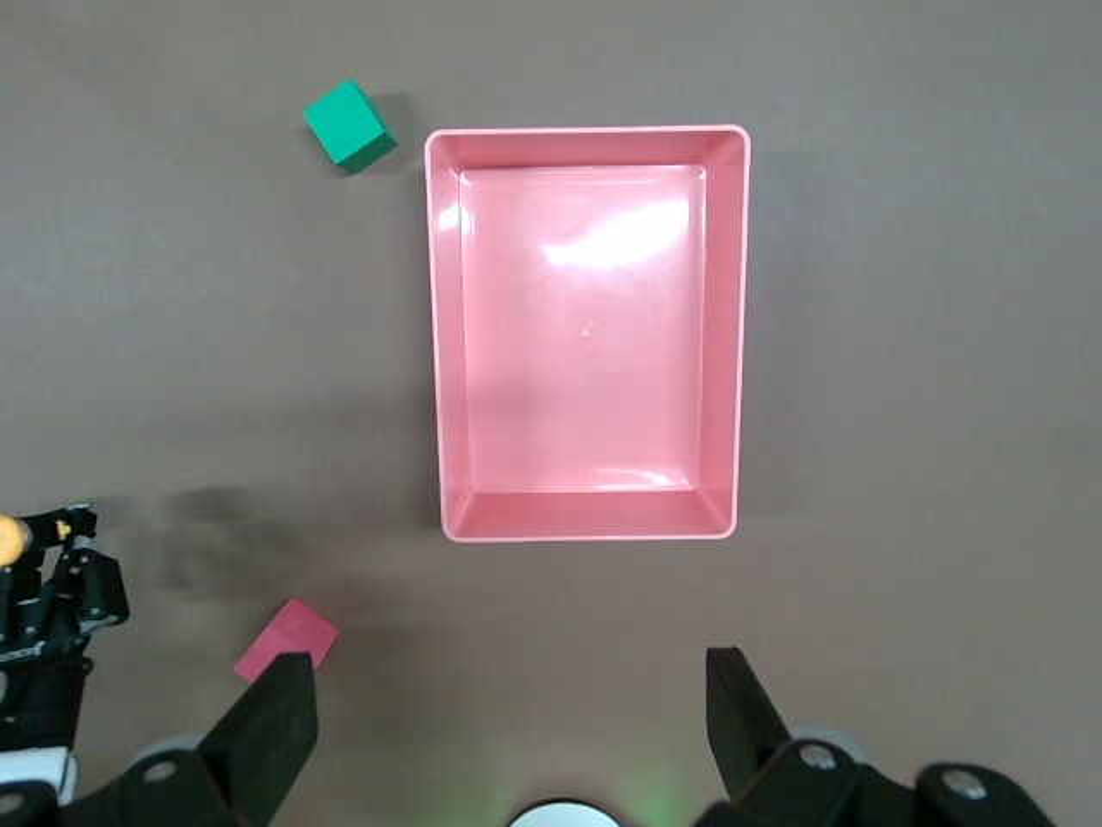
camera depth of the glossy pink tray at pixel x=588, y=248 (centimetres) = 59.8
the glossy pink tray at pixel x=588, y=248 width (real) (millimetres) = 246
